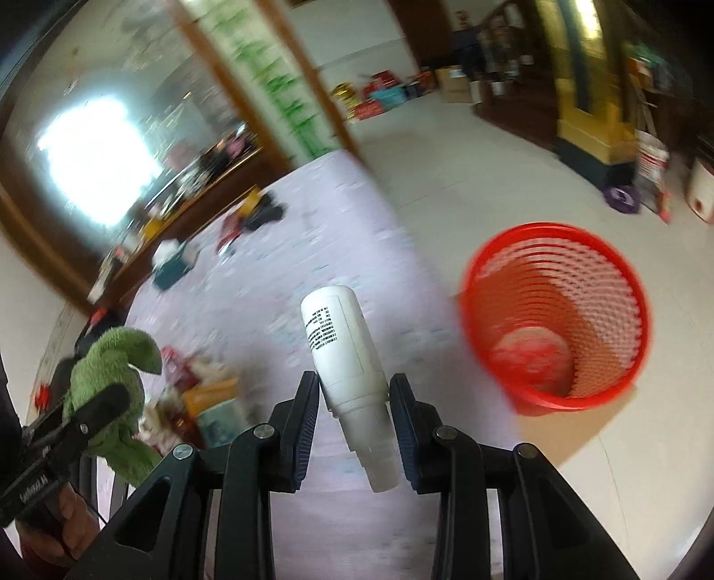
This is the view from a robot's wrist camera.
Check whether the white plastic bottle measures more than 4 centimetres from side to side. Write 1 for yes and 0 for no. 0
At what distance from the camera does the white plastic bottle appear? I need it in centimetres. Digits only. 10
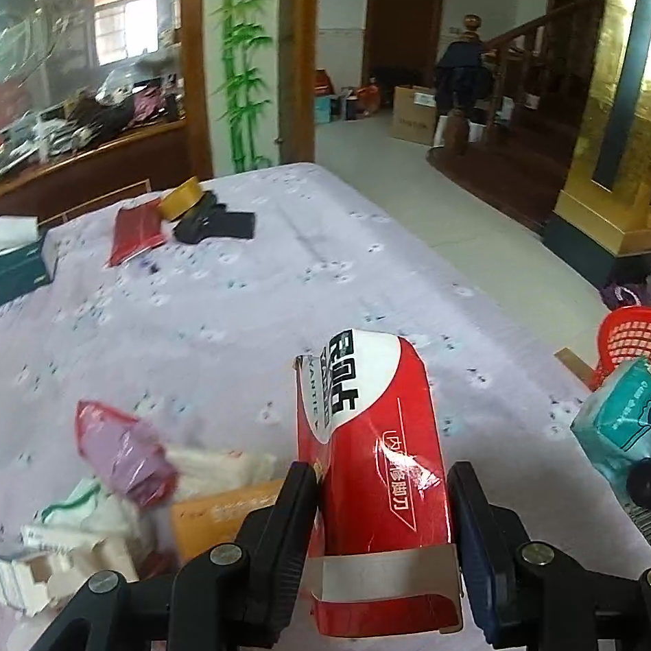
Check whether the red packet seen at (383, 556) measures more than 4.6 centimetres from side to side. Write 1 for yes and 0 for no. 0
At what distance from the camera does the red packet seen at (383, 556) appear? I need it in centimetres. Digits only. 9
